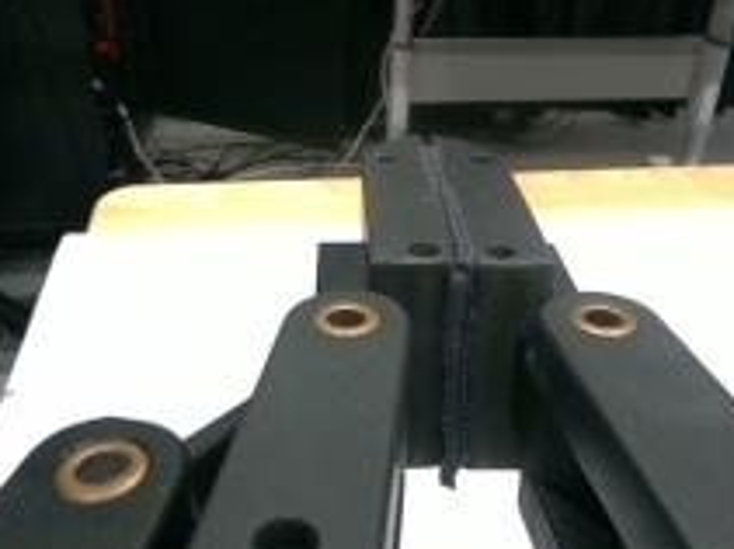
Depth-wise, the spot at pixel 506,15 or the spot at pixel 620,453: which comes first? Of the spot at pixel 620,453 and the spot at pixel 506,15, the one nearer the lens is the spot at pixel 620,453.
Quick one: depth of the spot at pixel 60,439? The distance between the lens and the spot at pixel 60,439 is 0.06 m.
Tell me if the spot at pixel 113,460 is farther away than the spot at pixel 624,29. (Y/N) N
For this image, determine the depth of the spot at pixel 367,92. Relative to the camera, the spot at pixel 367,92 sits at a depth of 2.03 m.
